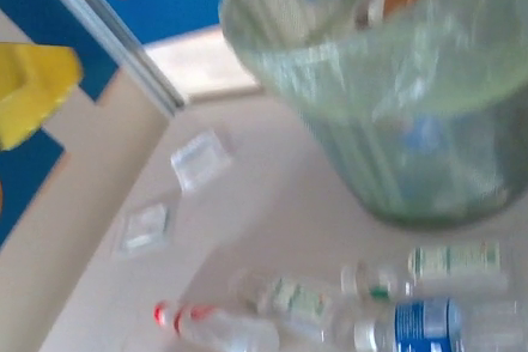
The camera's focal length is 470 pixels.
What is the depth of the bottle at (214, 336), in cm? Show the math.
Physical size ≈ 5.0 cm
Opposite edges: (211, 351), (222, 309)
Apparent size = sqrt((222 - 211)^2 + (351 - 309)^2) = 43 px
Depth = focal length * physical size / apparent size = 470 * 5.0 / 43 = 54.7 cm
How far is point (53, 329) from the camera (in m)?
0.81
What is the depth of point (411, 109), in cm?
34.6
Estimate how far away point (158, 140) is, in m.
1.02
